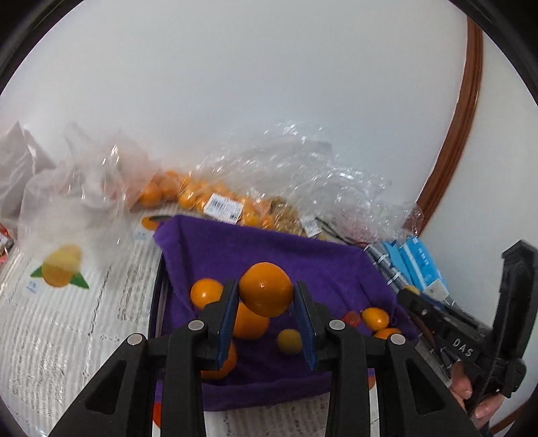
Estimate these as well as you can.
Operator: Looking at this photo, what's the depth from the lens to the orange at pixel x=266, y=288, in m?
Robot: 0.111 m
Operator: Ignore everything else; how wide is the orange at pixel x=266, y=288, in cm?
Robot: 3.1 cm
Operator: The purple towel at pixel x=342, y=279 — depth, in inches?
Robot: 12.1 in
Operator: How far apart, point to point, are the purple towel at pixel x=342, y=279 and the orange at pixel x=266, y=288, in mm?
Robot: 235 mm
